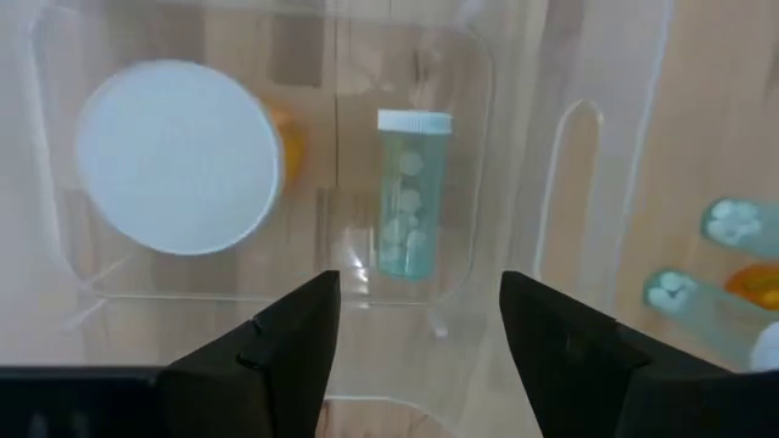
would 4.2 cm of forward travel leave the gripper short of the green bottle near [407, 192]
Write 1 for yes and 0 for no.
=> 1
